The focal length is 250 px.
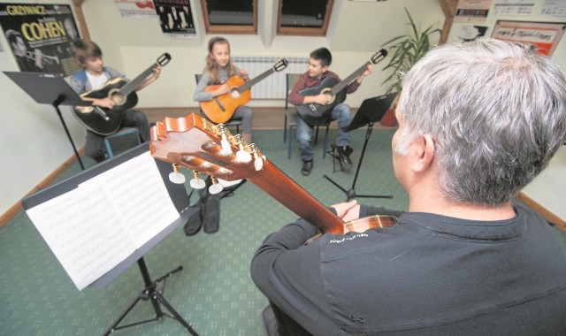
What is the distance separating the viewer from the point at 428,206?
581 mm

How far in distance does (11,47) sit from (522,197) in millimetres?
4941

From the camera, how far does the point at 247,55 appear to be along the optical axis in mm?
3963

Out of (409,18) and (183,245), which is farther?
(409,18)

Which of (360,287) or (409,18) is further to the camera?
(409,18)

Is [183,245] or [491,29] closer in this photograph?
[183,245]

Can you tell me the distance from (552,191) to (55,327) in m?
3.90

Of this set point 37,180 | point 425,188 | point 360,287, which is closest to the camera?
point 360,287

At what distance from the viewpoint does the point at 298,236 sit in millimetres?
917

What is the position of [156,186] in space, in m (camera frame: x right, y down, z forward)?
(-0.54, 0.08, 1.08)

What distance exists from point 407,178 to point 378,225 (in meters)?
0.32

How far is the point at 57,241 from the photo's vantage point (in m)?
0.80

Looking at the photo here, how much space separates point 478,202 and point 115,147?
11.8 ft

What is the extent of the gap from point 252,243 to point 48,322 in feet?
4.10

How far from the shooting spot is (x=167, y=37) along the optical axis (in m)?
3.67

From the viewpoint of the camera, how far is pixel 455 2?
11.0ft

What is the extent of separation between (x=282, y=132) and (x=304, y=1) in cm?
211

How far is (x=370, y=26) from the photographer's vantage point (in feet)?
12.3

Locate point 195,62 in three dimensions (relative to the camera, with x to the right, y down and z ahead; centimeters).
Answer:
(-138, -165, 394)

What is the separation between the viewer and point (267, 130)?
3.68 metres

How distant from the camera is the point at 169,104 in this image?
14.0ft

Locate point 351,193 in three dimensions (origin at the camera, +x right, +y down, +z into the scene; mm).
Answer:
(646, 237, 2373)

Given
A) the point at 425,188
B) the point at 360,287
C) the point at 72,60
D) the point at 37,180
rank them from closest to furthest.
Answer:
the point at 360,287 → the point at 425,188 → the point at 37,180 → the point at 72,60
